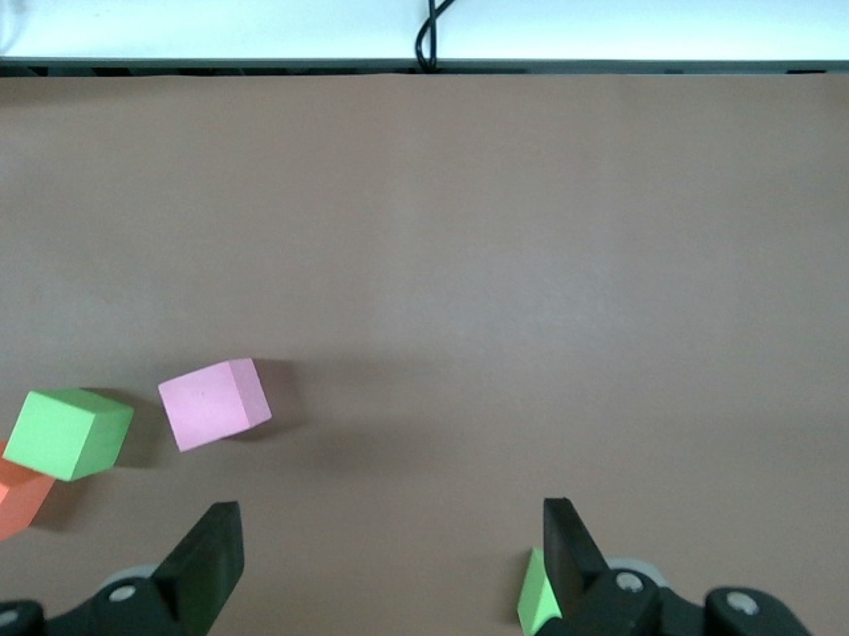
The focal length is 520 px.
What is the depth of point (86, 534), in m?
0.479
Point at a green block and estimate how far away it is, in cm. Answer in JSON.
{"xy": [69, 433], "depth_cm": 42.2}
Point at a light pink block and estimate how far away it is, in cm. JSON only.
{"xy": [214, 403], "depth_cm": 42.0}
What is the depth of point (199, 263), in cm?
48.5
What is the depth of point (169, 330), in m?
0.484
